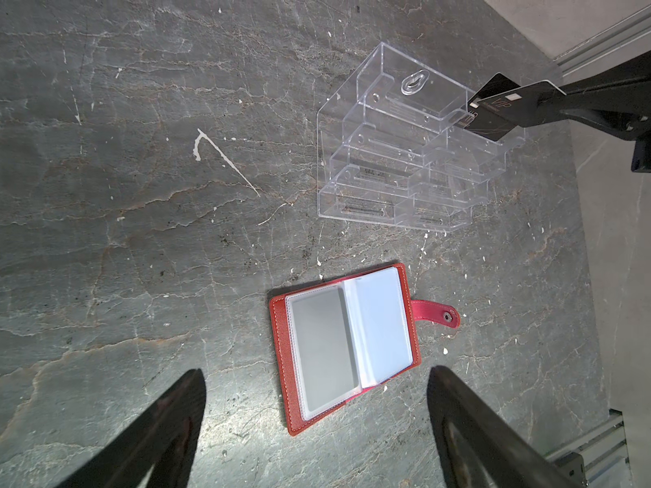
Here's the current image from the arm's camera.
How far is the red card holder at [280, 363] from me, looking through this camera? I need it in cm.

approx. 22.5 cm

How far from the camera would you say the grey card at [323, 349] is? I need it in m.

approx. 0.242 m

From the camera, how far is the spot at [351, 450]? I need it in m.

approx. 0.260 m

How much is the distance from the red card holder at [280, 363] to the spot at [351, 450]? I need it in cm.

approx. 11.1 cm

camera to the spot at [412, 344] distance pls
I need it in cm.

approx. 30.1 cm

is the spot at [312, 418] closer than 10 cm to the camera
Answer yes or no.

no

